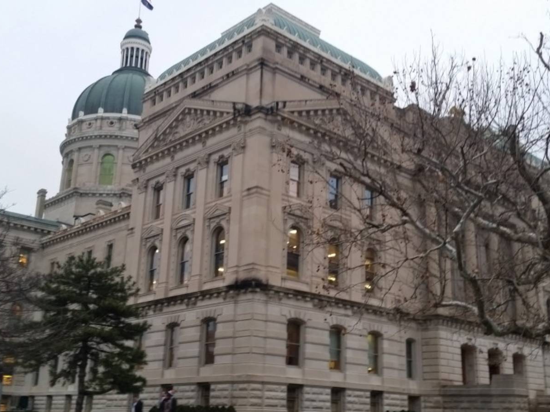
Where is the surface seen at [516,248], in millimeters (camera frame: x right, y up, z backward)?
(16155, -2866, -46923)

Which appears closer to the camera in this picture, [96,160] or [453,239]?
[453,239]

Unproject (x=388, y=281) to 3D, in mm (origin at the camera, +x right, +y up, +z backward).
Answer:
(6643, -4431, -40616)

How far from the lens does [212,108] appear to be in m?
39.8

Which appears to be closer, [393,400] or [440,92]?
[440,92]

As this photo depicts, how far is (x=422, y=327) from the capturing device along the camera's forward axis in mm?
41596

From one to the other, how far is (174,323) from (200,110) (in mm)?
12609

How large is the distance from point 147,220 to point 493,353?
2386 centimetres

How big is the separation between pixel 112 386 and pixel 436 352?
1887cm

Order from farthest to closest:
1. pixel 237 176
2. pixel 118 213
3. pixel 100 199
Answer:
1. pixel 100 199
2. pixel 118 213
3. pixel 237 176

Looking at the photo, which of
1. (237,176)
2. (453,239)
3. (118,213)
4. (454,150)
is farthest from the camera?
(118,213)

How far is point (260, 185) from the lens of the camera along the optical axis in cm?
3557

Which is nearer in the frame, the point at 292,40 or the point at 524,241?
the point at 524,241

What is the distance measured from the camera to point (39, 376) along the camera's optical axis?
5413 centimetres

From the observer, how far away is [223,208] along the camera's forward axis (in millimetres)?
37067

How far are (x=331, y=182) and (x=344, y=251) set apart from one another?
6478 mm

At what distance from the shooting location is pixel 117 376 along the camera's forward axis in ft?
104

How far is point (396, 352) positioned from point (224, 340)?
36.4 feet

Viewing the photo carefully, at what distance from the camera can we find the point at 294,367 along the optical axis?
3440 centimetres

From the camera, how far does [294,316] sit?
34.7 meters

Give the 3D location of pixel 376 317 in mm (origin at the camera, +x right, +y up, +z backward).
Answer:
(5633, -6257, -38784)

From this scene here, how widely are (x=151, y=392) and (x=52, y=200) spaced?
1772 inches

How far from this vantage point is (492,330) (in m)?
18.9
